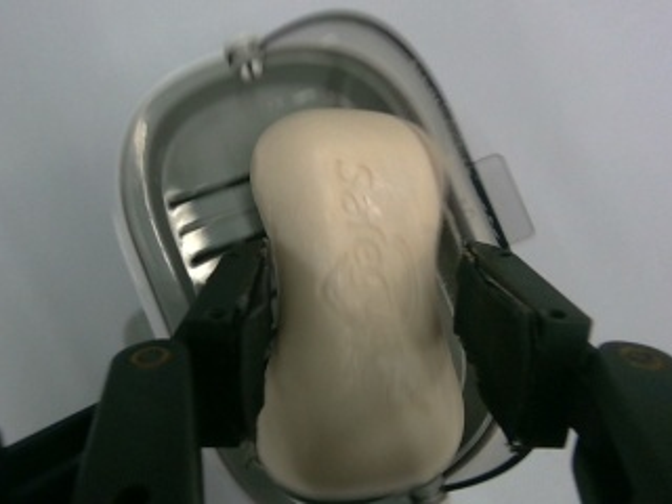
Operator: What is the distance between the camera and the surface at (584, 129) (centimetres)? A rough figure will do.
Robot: Around 19 cm.
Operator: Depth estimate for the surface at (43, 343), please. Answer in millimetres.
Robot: I'd estimate 150 mm.
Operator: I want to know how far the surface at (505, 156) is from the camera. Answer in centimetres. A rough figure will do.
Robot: It's about 18 cm away.
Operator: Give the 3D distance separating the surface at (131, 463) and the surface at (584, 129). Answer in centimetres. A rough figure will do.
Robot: Roughly 20 cm in a straight line.
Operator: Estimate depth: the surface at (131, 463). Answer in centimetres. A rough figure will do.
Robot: It's about 5 cm away.
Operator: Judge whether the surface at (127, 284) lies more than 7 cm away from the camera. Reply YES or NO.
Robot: YES
